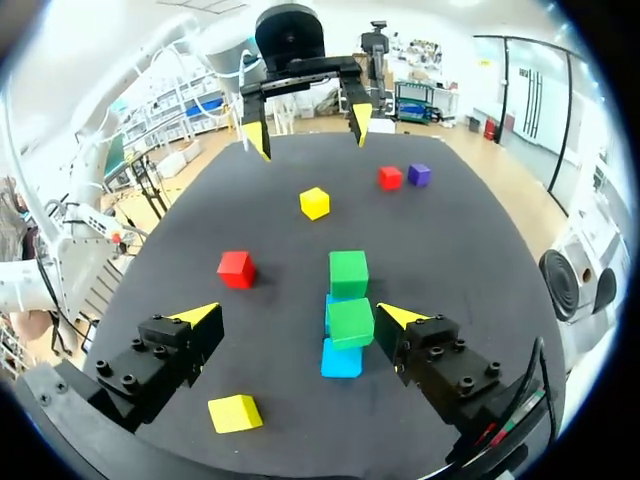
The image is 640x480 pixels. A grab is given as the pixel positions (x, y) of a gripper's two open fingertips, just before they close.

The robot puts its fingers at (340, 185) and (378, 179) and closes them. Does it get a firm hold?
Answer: No

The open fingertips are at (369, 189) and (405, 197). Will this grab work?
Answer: No

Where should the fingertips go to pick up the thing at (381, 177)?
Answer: [[372, 178], [406, 184]]

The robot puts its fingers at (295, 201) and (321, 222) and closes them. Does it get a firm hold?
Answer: Yes

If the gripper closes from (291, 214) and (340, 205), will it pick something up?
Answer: Yes

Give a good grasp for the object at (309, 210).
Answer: [[299, 214], [330, 200]]

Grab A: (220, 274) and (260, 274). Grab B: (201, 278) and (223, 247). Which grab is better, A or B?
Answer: A

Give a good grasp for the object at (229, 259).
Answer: [[234, 294], [255, 258]]

